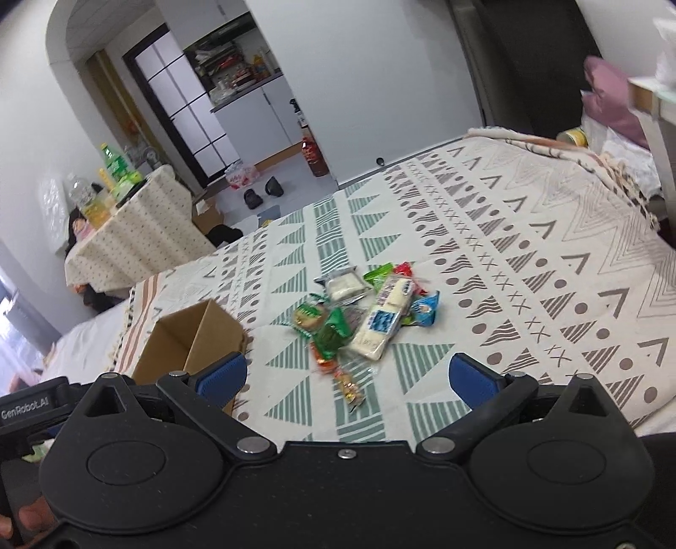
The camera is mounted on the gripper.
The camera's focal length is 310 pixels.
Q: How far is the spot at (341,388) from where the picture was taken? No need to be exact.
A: 14 in
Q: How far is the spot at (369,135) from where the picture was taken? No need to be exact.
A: 62 in
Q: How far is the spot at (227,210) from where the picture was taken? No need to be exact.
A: 94 in
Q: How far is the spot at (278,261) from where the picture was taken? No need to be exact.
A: 25 in
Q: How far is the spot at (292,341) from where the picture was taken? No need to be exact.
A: 18 in
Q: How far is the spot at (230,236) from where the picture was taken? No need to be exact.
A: 70 in
